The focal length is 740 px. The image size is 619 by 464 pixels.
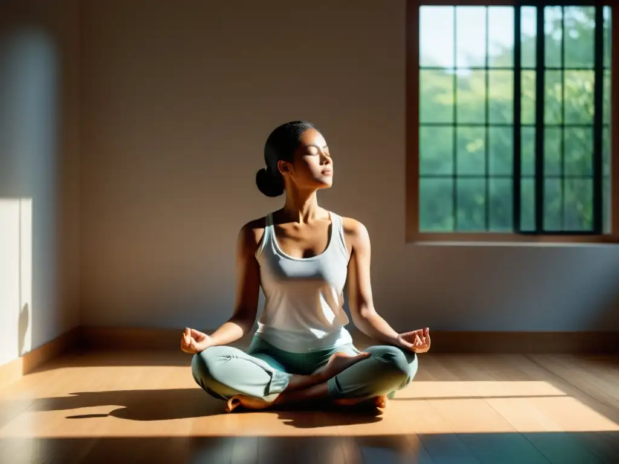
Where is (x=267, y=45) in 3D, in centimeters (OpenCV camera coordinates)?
(-23, -101, 400)

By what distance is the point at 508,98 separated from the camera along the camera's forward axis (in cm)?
415

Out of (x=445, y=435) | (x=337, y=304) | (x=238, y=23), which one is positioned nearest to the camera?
(x=445, y=435)

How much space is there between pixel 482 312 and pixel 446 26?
1613mm

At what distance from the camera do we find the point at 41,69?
3.48 metres

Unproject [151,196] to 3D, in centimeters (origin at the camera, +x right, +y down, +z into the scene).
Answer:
(-86, -19, 402)

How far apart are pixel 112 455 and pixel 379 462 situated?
2.44 feet

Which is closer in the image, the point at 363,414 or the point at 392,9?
the point at 363,414

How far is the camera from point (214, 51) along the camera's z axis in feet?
13.2

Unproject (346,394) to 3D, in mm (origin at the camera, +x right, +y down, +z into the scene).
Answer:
(129, 564, 2564)

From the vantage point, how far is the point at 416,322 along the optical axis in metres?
4.01

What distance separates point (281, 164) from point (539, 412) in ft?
4.24

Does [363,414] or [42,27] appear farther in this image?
[42,27]

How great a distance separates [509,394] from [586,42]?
7.33 feet

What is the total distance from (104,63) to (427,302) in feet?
7.17

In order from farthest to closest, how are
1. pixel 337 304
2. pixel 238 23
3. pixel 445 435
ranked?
pixel 238 23, pixel 337 304, pixel 445 435

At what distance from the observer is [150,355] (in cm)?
382

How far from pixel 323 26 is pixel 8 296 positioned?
2.13 m

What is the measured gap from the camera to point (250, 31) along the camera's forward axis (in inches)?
158

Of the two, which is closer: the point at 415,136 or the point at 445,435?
the point at 445,435

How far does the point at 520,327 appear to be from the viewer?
13.1 ft

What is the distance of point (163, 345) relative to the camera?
400cm

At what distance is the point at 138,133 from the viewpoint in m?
4.02
